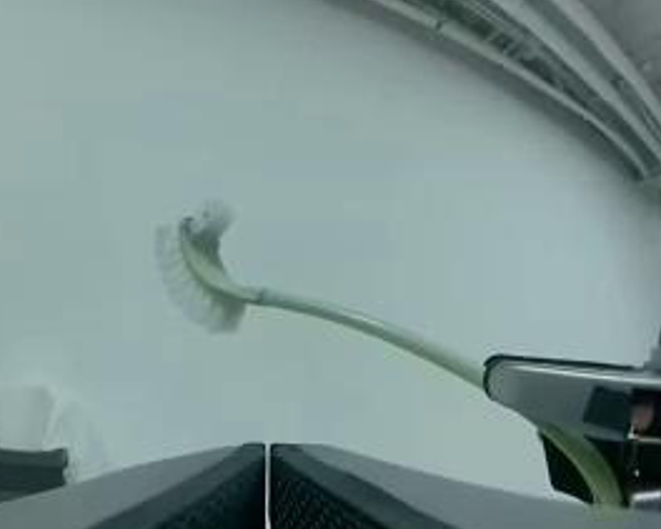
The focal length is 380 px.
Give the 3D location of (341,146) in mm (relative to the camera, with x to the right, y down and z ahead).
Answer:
(37, -334, 1049)

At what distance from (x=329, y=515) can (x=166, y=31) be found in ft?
3.679

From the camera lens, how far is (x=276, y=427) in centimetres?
74.6

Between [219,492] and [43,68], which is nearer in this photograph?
[219,492]

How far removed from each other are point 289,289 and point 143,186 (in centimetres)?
39.4

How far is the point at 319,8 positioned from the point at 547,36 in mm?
1036

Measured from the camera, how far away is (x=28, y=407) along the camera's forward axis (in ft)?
1.652

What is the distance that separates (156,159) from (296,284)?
0.427 meters

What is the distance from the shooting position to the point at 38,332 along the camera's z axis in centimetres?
55.0

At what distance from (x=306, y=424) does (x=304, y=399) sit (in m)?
0.055

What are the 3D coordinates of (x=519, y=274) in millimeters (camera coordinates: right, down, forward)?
(691, 37, 1340)

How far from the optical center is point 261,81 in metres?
0.969

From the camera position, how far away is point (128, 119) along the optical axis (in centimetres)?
74.3

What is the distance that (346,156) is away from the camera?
104.8 cm

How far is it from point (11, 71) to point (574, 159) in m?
2.524

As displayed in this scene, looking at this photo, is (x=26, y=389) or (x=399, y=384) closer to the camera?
(x=26, y=389)

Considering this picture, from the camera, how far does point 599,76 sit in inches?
68.08

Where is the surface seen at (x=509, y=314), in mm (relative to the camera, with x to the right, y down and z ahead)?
(608, 169, 1246)

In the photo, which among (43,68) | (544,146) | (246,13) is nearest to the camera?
(43,68)

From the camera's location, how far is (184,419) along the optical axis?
0.653 m

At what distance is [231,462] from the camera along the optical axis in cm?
9.3

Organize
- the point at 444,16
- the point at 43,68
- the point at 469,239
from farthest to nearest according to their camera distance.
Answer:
1. the point at 444,16
2. the point at 469,239
3. the point at 43,68

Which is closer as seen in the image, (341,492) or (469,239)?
(341,492)
